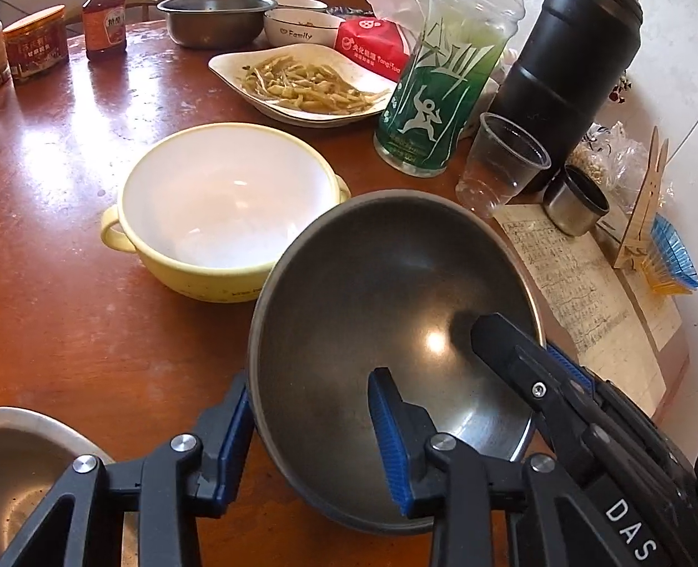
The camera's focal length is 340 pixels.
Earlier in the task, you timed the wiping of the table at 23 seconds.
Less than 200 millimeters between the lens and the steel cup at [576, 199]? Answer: No.
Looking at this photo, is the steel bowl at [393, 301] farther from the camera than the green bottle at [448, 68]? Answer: No.
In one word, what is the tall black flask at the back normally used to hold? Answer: Drinks
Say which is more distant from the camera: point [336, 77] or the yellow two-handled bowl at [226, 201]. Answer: Point [336, 77].
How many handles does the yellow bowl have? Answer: Two handles
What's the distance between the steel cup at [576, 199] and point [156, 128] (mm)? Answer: Around 392 millimeters.
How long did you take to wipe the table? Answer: 23 seconds
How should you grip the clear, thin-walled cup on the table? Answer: Gently, to avoid crushing it
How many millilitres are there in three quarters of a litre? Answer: 750 millilitres
